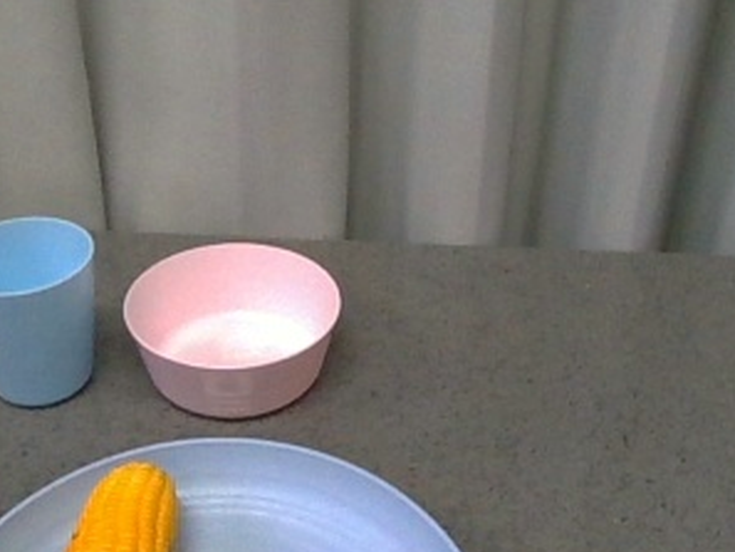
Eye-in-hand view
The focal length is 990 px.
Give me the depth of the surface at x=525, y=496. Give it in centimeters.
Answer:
about 49.4 cm
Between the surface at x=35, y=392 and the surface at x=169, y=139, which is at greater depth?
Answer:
the surface at x=169, y=139
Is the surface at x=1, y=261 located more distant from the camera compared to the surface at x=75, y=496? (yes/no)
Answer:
yes
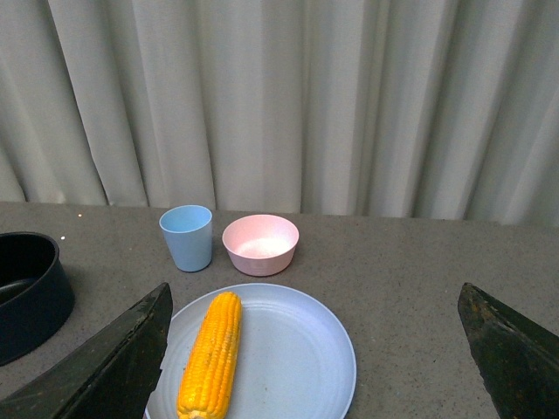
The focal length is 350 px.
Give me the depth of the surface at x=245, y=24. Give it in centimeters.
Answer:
about 52.4 cm
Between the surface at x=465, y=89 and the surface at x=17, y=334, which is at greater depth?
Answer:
the surface at x=465, y=89
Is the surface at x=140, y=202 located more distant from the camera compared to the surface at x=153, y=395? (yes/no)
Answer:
yes
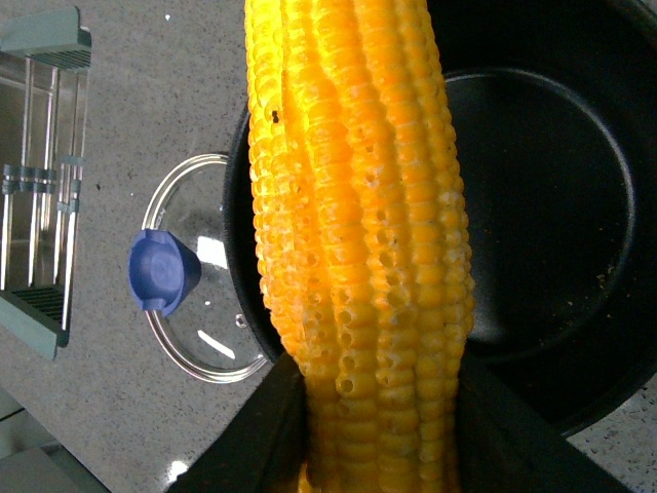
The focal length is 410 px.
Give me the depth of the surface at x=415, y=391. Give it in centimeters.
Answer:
about 7.8 cm
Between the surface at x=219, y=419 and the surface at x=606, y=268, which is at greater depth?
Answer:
the surface at x=219, y=419
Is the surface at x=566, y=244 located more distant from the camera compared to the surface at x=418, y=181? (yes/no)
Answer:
yes
